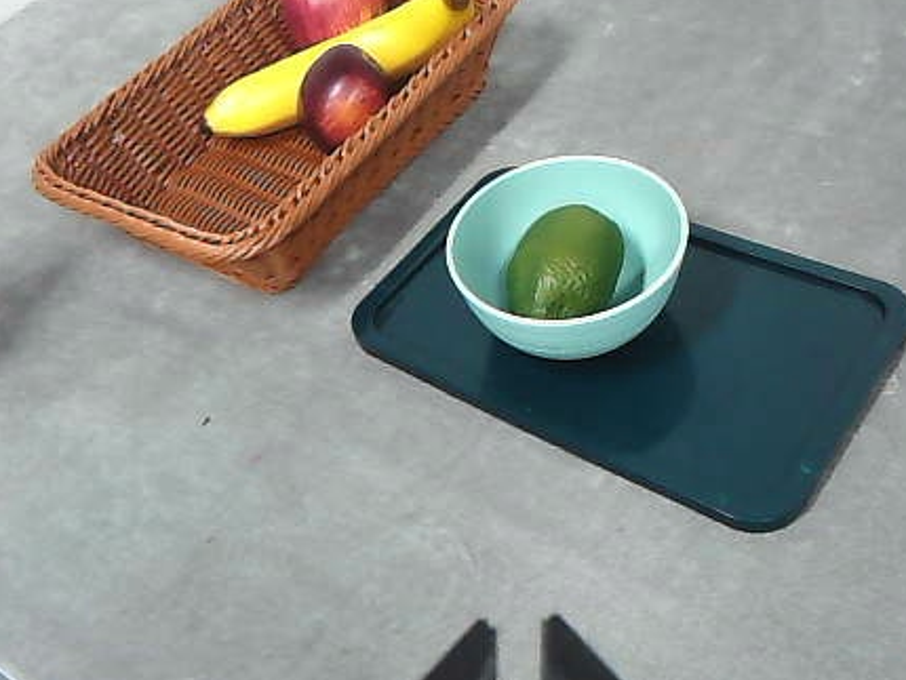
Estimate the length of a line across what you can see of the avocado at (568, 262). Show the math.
True span ≈ 5.7 cm
Edges: (508, 262), (622, 262)
Apparent span = 622 - 508 = 114 px
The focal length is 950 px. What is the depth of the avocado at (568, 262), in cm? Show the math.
Depth = focal length × true span / apparent span = 950 × 5.7 / 114 = 47.5 cm
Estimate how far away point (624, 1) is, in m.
0.695
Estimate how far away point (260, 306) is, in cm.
55.6
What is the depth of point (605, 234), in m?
0.482
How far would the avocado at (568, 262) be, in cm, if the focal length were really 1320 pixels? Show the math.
Depth = focal length × true span / apparent span = 1320 × 5.7 / 114 = 66.0 cm
